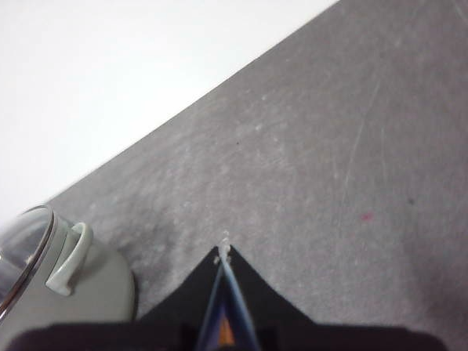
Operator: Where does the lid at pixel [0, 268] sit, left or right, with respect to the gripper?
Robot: left
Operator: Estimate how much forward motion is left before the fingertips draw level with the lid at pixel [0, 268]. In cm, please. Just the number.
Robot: 27.2
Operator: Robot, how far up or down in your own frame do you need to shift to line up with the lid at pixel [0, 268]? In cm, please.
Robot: down: 19.0
